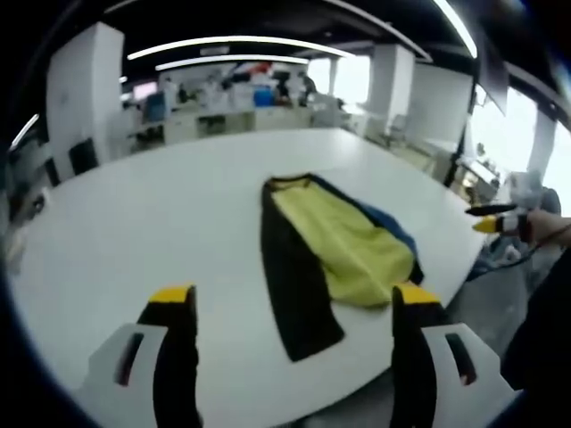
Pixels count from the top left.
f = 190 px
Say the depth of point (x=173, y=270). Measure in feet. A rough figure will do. 1
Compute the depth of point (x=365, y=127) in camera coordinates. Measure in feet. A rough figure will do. 9
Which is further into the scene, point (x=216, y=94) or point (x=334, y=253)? point (x=216, y=94)
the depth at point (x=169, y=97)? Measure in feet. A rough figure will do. 5
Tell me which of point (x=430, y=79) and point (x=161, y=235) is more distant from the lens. point (x=430, y=79)
